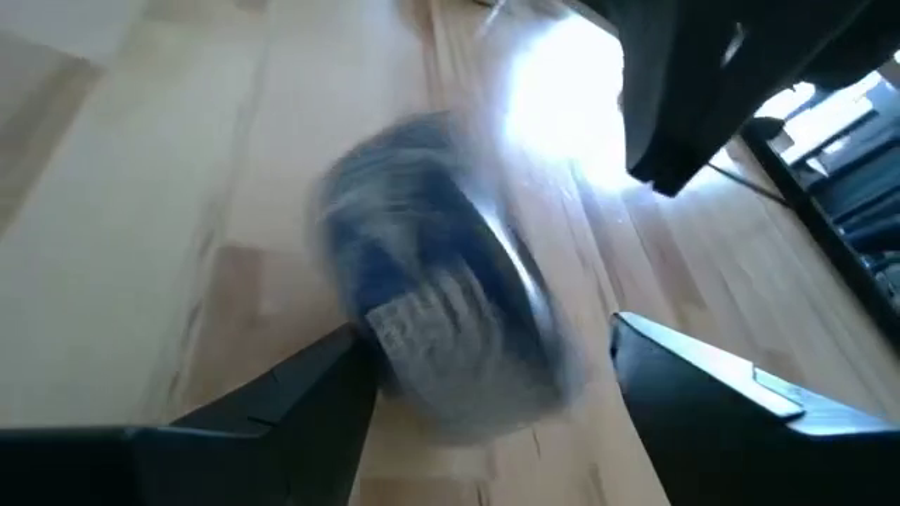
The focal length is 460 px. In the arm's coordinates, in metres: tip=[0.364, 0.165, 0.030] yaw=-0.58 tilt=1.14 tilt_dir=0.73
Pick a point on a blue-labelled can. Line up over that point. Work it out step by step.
Blue-labelled can: at (443, 331)
Spot straight below the gripper: (503, 331)
Error right in the image ≈ -0.020 m
Error up in the image ≈ -0.010 m
Image right, in the arm's axes = (cos(yaw), sin(yaw)) = (cos(-0.58), sin(-0.58)) = (0.836, -0.548)
Image up, in the arm's axes = (-sin(yaw), cos(yaw)) = (0.548, 0.836)
Move = error right × image right + error up × image up = -0.020 × (0.836, -0.548) + (-0.010) × (0.548, 0.836) = (-0.022, 0.003) m
Goal = tip + move = (0.364, 0.165) + (-0.022, 0.003) = (0.342, 0.168) m
Length of the move = √((-0.022)² + 0.003²) = 0.022 m
Already lined up (within 0.02 m)? 0.022 ≥ 0.02, so no
